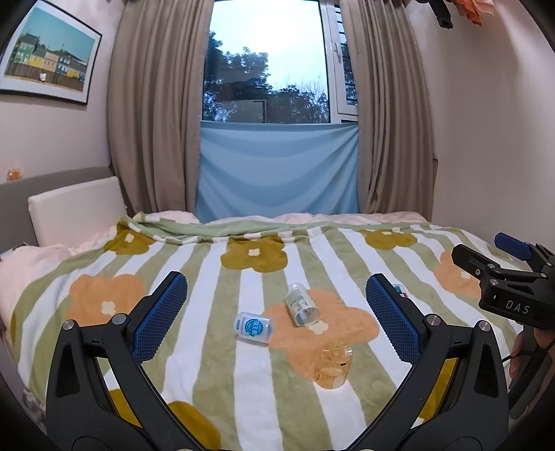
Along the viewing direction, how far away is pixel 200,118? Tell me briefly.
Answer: I'd say 107.2 cm.
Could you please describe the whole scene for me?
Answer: This is a bedroom with a bed covered by a striped, flower-patterned blanket, and a few small items are lying on top of it. Behind the bed is a tall window with greyish-brown curtains on both sides and a blue cloth across its lower part. A framed picture hangs on the left wall, and dark gripper parts are visible at the lower and right edges.
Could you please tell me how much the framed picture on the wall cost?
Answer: I'm sorry, but the photo doesn't show what the framed picture cost.
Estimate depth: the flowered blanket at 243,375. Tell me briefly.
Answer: Roughly 30.6 cm.
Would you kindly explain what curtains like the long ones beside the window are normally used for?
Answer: They are normally used to block light and give privacy.
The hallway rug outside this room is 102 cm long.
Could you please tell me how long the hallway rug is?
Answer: It is 102 cm long.
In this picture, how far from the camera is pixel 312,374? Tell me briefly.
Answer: About 30.9 cm.
